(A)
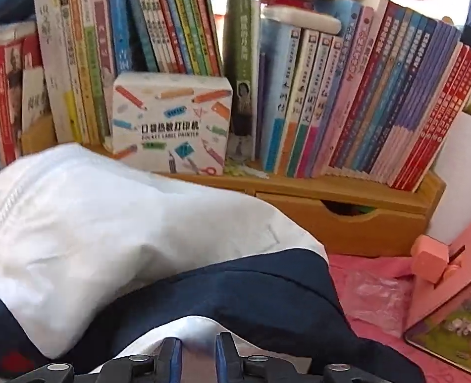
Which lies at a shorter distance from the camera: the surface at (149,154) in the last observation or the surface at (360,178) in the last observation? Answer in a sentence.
The surface at (149,154) in the last observation is nearer.
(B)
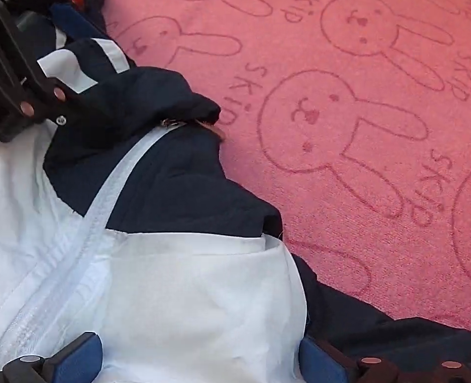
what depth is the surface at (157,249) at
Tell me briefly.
0.15 m or so.
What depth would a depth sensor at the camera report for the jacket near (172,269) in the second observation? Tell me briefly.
Approximately 0.14 m.
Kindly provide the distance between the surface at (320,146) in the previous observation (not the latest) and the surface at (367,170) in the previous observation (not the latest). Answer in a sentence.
I get 0.09 m.
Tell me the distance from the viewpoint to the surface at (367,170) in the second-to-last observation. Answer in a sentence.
It's roughly 0.45 m from the lens.
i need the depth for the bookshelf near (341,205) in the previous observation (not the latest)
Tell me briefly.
Close to 0.43 m.
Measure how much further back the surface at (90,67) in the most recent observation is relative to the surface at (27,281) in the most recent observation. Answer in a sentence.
The surface at (90,67) in the most recent observation is 0.09 m farther back.
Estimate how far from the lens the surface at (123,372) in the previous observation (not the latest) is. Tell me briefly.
Looks like 0.08 m.
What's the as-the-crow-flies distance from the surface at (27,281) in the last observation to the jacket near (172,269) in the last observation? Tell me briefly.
Somewhere around 0.06 m.
